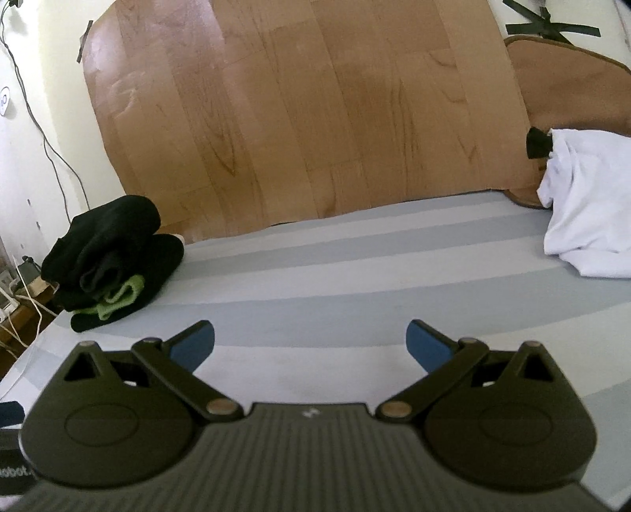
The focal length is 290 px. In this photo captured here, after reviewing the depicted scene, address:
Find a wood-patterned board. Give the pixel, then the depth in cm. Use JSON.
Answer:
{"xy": [307, 111], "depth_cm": 37.9}

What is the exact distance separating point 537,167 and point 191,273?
1.701 ft

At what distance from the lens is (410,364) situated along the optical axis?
159 mm

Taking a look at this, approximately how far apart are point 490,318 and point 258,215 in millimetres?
394

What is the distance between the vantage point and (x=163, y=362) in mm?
71

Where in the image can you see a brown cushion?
(567, 83)

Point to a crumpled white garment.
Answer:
(588, 208)

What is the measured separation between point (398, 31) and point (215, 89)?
290 millimetres

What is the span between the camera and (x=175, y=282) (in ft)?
1.190

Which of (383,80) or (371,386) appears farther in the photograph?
(383,80)

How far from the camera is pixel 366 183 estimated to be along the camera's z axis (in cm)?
41.1

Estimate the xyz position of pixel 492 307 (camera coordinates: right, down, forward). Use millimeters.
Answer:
(129, 40, 177)

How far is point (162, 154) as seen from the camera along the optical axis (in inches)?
18.28

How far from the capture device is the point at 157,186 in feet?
1.637

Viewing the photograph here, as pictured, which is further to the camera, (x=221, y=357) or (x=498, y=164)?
(x=498, y=164)

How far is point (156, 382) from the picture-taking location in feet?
0.215

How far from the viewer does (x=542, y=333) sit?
0.139 meters

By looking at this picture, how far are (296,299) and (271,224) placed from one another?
25.0cm

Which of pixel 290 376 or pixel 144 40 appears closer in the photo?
pixel 290 376

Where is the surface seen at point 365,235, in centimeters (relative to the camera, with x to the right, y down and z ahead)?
(6.1, -2.0, 33.9)

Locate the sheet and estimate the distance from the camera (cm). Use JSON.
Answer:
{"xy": [354, 275], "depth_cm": 26.7}
